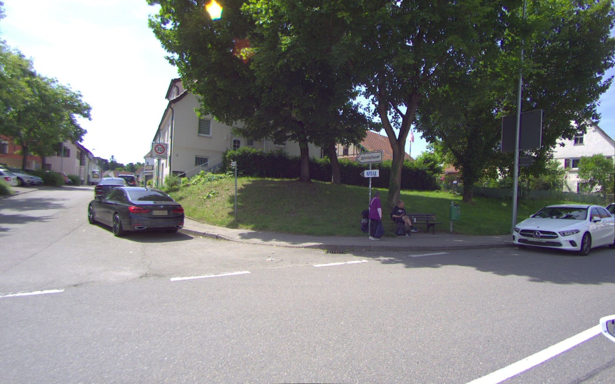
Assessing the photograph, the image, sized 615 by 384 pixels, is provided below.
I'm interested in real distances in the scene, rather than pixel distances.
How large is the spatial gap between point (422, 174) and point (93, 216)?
22.9 metres

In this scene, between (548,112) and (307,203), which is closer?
(307,203)

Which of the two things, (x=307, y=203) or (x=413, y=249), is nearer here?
(x=413, y=249)

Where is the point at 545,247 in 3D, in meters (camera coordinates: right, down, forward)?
(7.38, 1.60, 9.88)

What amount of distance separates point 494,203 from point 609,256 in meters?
12.6

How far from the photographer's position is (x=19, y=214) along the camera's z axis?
12.5m

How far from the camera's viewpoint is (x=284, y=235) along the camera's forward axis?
419 inches

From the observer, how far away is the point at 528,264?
23.6 feet

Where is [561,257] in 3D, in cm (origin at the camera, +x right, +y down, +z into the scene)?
(657, 158, 824)

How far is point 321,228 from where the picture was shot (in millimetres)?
11357

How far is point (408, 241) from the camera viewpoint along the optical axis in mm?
9753

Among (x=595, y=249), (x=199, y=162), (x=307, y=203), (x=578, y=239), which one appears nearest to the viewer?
(x=578, y=239)

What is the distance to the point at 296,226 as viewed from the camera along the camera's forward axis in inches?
452

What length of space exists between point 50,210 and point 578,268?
18.7 meters

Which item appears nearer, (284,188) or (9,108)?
(284,188)

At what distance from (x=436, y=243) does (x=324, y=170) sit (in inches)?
558

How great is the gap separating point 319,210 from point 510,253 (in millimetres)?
7304

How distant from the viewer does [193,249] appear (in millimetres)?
8272

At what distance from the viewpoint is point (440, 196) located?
2082cm

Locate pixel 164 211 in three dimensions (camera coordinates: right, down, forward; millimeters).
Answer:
(-4566, 520, 9927)

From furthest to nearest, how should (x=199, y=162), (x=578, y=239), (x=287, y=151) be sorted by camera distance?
(x=287, y=151), (x=199, y=162), (x=578, y=239)

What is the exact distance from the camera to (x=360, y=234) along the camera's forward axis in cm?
1082

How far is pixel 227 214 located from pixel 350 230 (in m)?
5.22
